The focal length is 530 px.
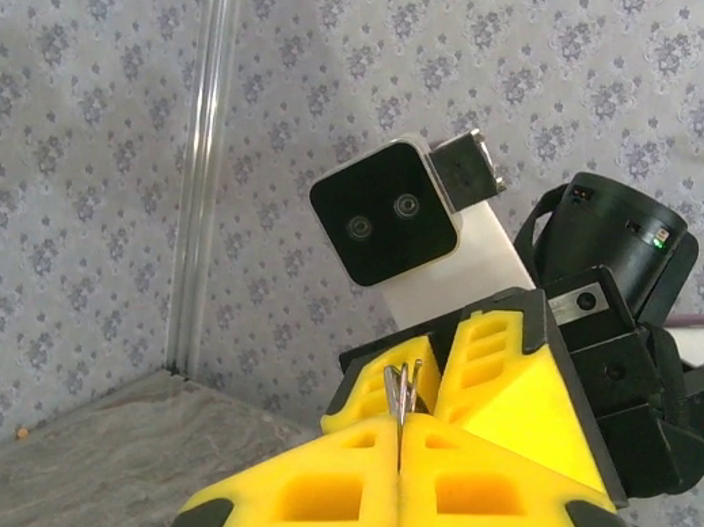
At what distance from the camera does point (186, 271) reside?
93.8 centimetres

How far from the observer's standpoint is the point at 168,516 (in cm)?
61.8

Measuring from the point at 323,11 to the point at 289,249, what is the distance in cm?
36.9

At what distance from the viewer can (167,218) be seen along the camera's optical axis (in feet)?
2.909

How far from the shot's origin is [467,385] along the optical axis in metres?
0.120

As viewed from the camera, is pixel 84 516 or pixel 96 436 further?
pixel 96 436

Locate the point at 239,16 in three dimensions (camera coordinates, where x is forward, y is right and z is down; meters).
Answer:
(0.837, -0.177, -0.389)

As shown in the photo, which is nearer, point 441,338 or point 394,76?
point 441,338

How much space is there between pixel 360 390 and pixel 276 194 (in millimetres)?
751

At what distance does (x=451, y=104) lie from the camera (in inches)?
28.56

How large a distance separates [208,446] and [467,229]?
26.19 inches

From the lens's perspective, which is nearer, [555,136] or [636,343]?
[636,343]

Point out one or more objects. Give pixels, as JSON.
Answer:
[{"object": "keyring", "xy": [404, 388]}]

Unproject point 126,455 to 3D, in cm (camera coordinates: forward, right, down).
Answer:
(70.7, -28.7, 24.6)

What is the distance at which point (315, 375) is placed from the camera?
2.938 ft

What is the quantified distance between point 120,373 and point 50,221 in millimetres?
294

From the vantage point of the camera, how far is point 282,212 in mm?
868

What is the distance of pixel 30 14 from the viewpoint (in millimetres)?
603
